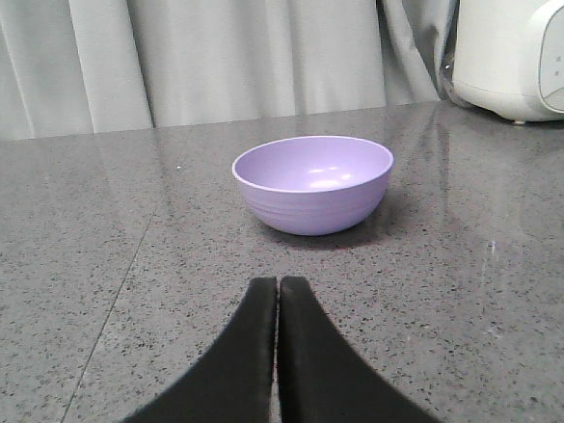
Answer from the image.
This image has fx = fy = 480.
What is the depth value of the lavender bowl @ (313, 182)? Reply in plain English. Roughly 0.452 meters.
depth from camera for the white appliance @ (526, 43)
Reply in plain English. 0.559 meters.
Which one's nearer, pixel (317, 390) or pixel (394, 149)? Reply in plain English. Pixel (317, 390) is closer.
How much distance separates the camera from pixel (505, 262)? Reply in plain English. Estimated at 0.344 meters.
What's the depth of pixel (312, 420) in this frame? Reply in plain English. It's about 0.064 meters away.
I'm trying to tell which is farther from the camera, pixel (348, 250) or pixel (298, 180). Reply in plain English. Pixel (298, 180) is farther.
